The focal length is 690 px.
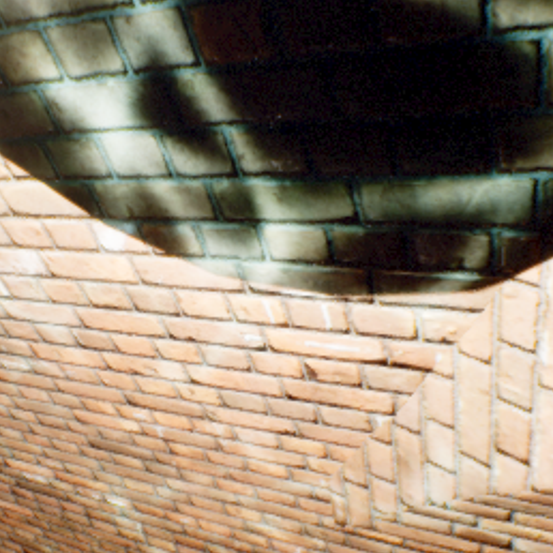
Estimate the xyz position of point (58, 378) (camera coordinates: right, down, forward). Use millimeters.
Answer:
(-787, 370, 2352)

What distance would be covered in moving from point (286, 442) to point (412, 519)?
428 mm

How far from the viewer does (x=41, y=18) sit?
1.28 metres

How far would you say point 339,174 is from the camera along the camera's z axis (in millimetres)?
1329

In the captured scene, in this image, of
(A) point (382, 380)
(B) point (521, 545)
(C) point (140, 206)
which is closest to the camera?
(C) point (140, 206)

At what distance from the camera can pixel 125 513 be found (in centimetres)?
282

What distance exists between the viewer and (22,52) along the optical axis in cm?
135

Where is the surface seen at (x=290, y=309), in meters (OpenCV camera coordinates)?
(0.02, 0.09, 1.67)

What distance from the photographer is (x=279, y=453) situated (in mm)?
2149

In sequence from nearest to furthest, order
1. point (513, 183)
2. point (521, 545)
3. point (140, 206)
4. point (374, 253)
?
point (513, 183) → point (374, 253) → point (140, 206) → point (521, 545)

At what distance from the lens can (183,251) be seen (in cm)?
164

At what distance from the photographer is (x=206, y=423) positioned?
7.19ft

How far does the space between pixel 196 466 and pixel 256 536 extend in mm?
389

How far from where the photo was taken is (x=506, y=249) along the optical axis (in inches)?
52.5

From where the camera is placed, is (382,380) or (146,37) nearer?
(146,37)

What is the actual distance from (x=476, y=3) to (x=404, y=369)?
0.88 metres

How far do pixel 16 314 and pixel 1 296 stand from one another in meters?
0.08

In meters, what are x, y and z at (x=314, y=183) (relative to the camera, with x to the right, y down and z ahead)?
(0.06, -0.17, 1.36)

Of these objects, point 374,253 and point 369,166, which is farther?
point 374,253

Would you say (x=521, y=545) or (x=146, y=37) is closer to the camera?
(x=146, y=37)

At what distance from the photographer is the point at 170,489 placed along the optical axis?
2566mm

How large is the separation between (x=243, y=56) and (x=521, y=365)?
0.82 metres

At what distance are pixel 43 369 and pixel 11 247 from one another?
0.64 m
